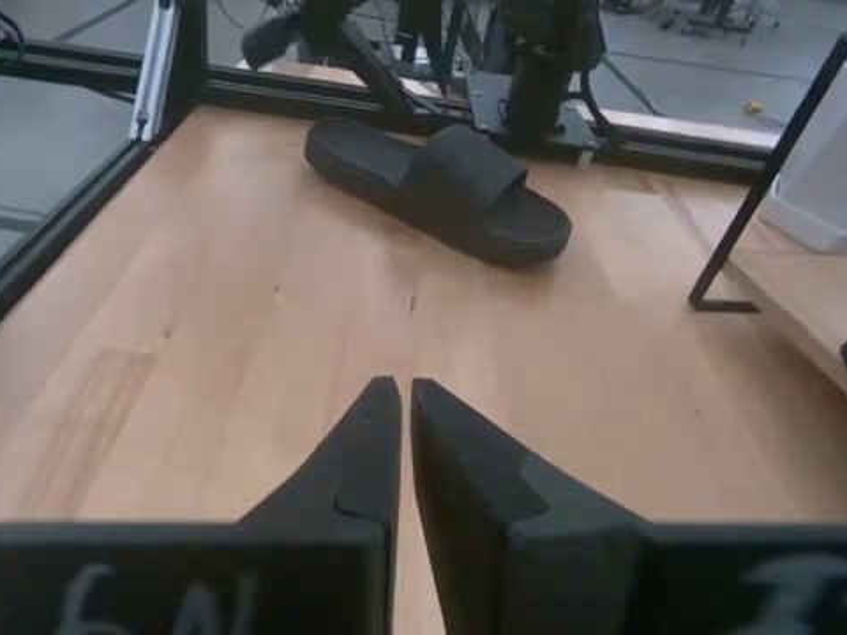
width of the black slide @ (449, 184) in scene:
8.7 centimetres
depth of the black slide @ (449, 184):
41.8 centimetres
